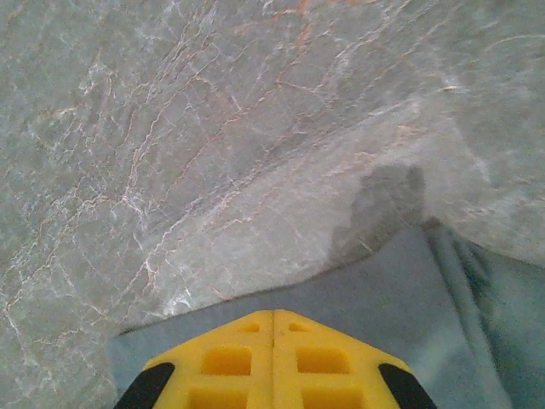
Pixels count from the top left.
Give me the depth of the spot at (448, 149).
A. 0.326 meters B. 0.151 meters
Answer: B
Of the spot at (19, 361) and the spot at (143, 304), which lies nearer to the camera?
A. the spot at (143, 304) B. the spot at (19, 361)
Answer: A
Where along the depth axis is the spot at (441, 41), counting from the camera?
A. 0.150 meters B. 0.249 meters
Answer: A
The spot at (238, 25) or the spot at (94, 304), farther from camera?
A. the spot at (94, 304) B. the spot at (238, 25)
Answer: A
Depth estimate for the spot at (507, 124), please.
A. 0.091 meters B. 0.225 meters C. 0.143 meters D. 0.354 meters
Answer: C
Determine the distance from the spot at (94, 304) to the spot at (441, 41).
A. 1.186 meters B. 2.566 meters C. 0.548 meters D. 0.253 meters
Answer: D
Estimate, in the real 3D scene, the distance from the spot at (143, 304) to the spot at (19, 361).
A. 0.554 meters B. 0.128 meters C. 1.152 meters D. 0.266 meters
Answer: B
